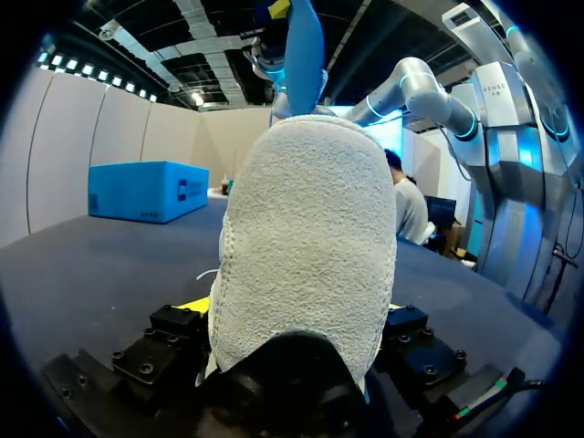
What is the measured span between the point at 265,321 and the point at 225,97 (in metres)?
6.720

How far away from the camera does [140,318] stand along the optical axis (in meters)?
0.103

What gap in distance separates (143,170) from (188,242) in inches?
8.86

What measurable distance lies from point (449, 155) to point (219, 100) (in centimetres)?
641.6

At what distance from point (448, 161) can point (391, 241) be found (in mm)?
3493

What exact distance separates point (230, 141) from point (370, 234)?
2659mm

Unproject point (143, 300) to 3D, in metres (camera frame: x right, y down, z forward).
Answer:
(-0.130, 0.068, 0.124)

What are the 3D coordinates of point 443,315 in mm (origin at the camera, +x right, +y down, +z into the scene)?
(163, 98, 140)

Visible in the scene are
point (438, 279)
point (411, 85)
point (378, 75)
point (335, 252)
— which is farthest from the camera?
point (378, 75)

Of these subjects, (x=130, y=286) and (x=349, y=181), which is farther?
(x=130, y=286)

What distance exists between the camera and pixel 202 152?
2.405 meters

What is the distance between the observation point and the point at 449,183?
2269mm

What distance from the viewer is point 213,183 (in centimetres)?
247.5

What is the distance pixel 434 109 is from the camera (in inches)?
13.59

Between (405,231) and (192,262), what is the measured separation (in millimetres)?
1040

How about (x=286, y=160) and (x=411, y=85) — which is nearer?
(x=286, y=160)

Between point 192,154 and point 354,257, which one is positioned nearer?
point 354,257

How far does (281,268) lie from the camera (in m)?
0.060

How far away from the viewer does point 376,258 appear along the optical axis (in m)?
0.061

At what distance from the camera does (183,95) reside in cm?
435.6

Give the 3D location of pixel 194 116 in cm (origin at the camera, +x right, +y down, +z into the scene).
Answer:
(-138.9, -156.2, 224.5)

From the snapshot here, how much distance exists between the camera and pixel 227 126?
2300 millimetres

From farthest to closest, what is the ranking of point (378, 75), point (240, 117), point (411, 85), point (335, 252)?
point (378, 75), point (240, 117), point (411, 85), point (335, 252)
